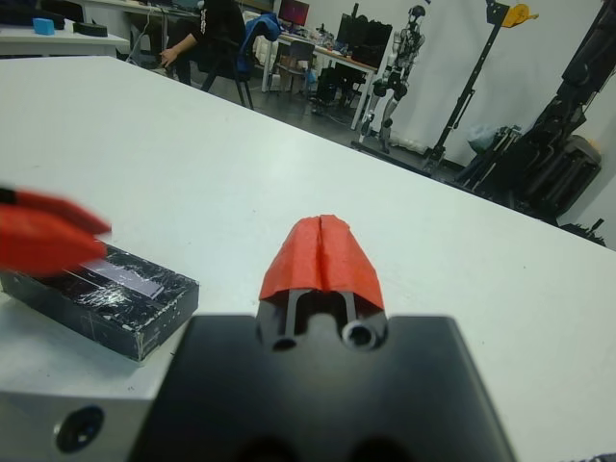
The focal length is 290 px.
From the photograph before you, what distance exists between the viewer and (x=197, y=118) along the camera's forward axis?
511 mm

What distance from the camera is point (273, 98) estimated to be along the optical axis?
3304 millimetres

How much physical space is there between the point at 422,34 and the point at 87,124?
106.06 inches

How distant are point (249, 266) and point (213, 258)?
0.110 feet

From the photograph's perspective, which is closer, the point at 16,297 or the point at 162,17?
the point at 16,297

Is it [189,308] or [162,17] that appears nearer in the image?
[189,308]

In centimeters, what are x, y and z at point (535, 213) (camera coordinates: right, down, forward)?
(160.6, -26.5, 210.2)

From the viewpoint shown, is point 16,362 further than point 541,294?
No

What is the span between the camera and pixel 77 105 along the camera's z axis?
430 mm

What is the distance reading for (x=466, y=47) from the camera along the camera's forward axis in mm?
2438

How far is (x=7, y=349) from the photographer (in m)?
0.162

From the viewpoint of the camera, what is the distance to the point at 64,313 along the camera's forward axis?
174mm

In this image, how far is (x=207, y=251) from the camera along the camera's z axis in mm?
266

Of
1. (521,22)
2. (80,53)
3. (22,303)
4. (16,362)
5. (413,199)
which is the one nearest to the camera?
(16,362)

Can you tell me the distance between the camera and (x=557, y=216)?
2275 mm

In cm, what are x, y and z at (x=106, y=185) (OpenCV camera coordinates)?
(-22.3, -6.8, 30.2)

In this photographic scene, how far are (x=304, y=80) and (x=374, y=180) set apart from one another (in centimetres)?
347.0

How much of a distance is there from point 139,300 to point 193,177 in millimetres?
225

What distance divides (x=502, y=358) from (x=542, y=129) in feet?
5.351

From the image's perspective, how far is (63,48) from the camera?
78.1cm

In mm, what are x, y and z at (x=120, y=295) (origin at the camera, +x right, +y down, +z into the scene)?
(-120, 28, 175)

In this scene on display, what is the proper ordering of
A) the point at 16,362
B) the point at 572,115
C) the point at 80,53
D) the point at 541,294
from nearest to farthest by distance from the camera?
the point at 16,362 < the point at 541,294 < the point at 80,53 < the point at 572,115

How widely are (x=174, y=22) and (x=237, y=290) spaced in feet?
10.752
